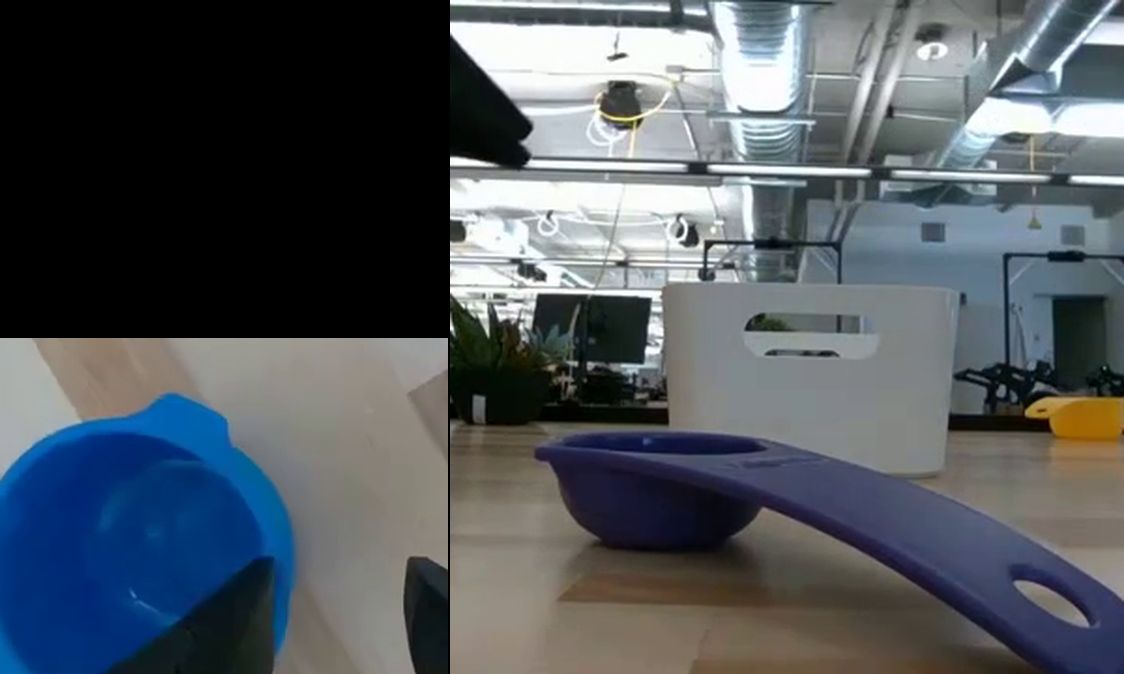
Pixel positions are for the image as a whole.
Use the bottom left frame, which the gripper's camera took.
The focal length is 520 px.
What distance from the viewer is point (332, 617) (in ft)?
0.520

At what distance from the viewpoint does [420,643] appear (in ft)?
0.297

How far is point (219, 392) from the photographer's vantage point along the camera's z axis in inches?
6.21

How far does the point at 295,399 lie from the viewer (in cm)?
15.1

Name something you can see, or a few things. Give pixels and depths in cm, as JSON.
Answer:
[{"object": "blue cup", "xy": [114, 569], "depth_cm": 16.0}]

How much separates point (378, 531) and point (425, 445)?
0.028 metres

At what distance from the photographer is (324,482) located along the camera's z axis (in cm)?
15.2

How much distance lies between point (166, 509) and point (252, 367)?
1.93 inches

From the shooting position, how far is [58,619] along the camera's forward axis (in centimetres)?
14.3

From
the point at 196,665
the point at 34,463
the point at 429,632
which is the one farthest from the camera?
the point at 34,463

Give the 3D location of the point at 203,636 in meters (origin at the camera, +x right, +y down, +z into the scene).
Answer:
(-0.003, 0.018, 0.072)

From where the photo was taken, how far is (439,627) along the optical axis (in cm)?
8.1

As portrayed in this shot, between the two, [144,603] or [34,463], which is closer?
[34,463]

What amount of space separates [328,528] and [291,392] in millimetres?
42

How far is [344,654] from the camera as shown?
159mm

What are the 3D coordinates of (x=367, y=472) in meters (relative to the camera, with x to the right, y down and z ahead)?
(0.042, -0.010, 0.148)

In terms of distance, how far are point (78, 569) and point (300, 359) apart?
0.088m

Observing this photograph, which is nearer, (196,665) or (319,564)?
(196,665)
